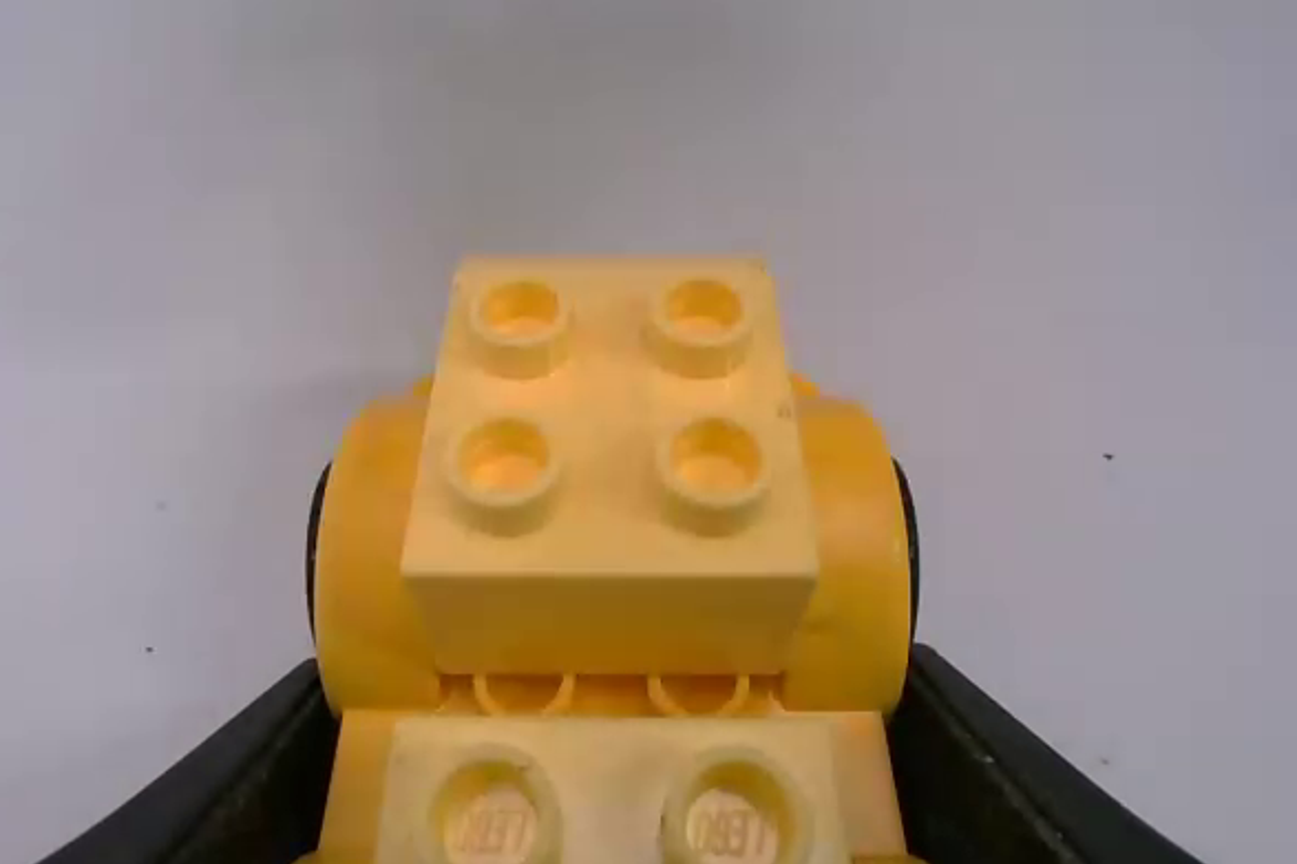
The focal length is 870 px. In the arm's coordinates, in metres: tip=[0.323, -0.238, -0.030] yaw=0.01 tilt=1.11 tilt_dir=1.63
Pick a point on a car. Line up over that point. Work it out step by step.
Car: at (613, 615)
Where the gripper would land: (613, 703)
Offset right in the picture ~ 0.003 m
Offset up in the picture ~ -0.003 m
Picture right, in the arm's axes = (cos(yaw), sin(yaw)) = (cos(0.01), sin(0.01)) = (1.000, 0.010)
Picture up, in the arm's axes = (-sin(yaw), cos(yaw)) = (-0.010, 1.000)
Move = offset right * picture right + offset up * picture up = 0.003 * (1.000, 0.010) + (-0.003) * (-0.010, 1.000) = (0.003, -0.003) m
Target = tip + move = (0.323, -0.238) + (0.003, -0.003) = (0.326, -0.241) m
Distance to move = sqrt(0.003**2 + (-0.003)**2) = 0.004 m
Lined up before moving (within 0.02 m)? 0.004 < 0.02, so yes
